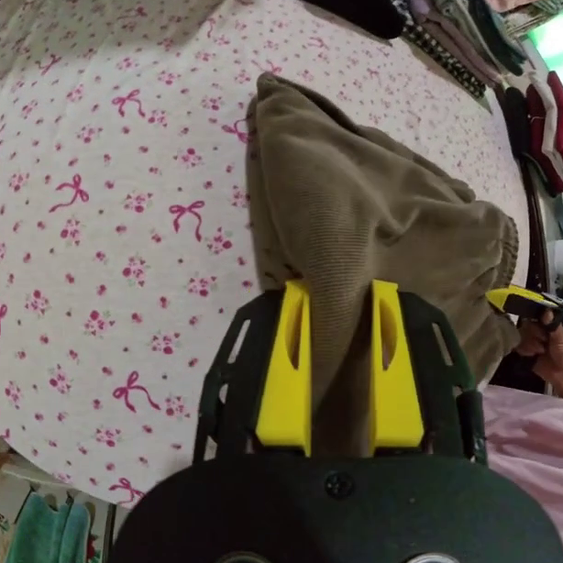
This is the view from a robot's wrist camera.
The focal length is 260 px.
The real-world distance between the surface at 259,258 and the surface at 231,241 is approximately 3 cm.
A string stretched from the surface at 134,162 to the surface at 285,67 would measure 23 cm.
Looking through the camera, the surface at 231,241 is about 25 cm away.
